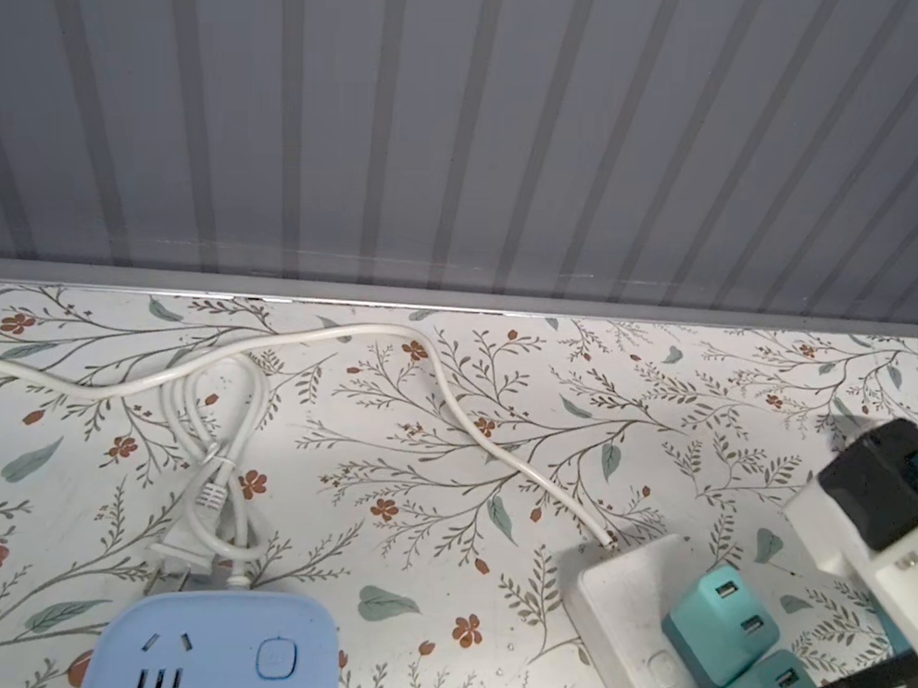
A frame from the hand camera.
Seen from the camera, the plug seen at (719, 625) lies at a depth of 29.2 centimetres.
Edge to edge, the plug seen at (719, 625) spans 4.7 centimetres.
